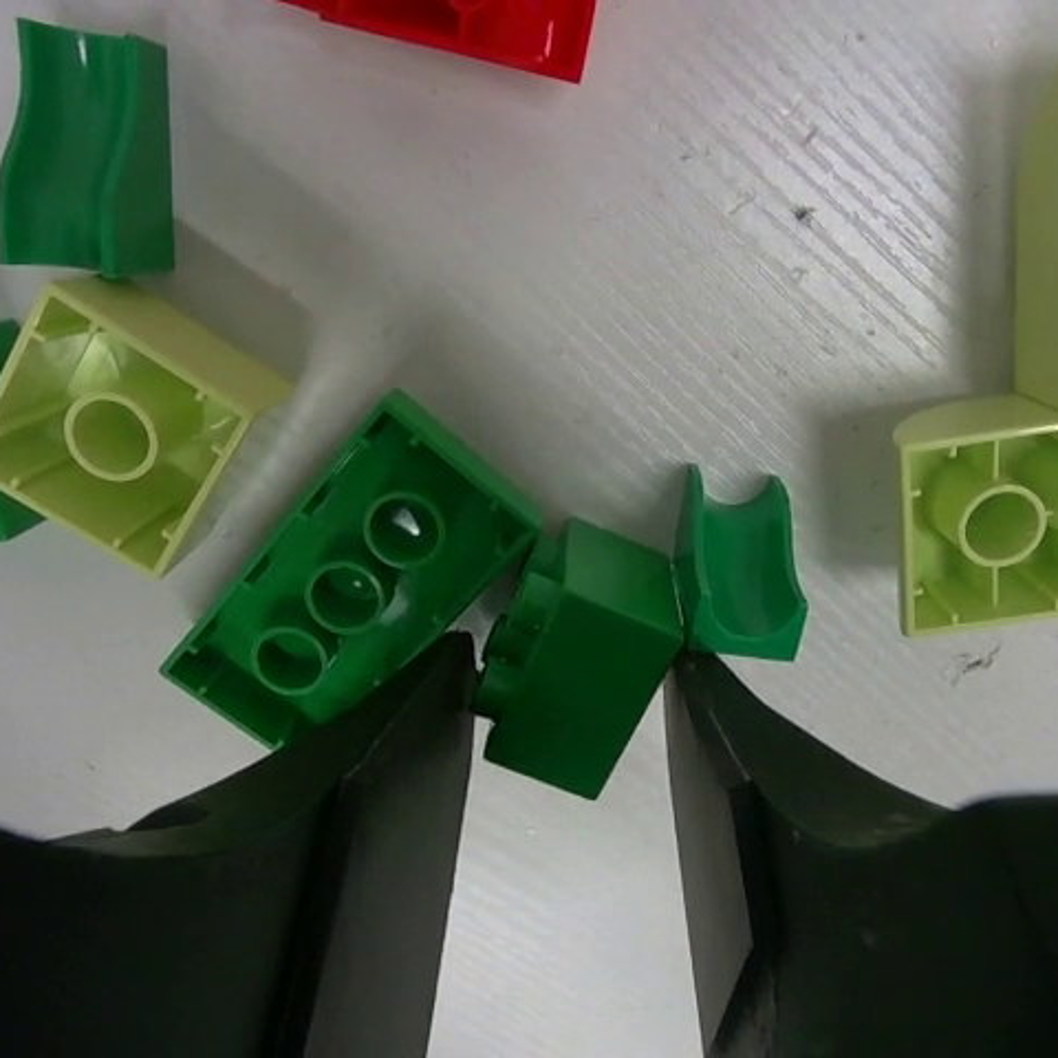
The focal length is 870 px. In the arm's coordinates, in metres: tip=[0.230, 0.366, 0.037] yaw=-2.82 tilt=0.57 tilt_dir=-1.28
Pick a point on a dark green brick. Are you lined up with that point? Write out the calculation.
Dark green brick: at (591, 616)
Going straight down, the gripper lands at: (568, 647)
Offset right in the picture ≈ 0.003 m
Offset up in the picture ≈ 0.014 m
Picture right, in the arm's axes = (cos(yaw), sin(yaw)) = (cos(-2.82), sin(-2.82)) = (-0.949, -0.316)
Picture up, in the arm's axes = (-sin(yaw), cos(yaw)) = (0.316, -0.949)
Move = offset right * picture right + offset up * picture up = 0.003 * (-0.949, -0.316) + 0.014 * (0.316, -0.949) = (0.002, -0.014) m
Target = tip + move = (0.230, 0.366) + (0.002, -0.014) = (0.232, 0.352) m
Distance to move = sqrt(0.002^2 + (-0.014)^2) = 0.014 m
Lined up (within 0.02 m)? 0.014 < 0.02, so yes
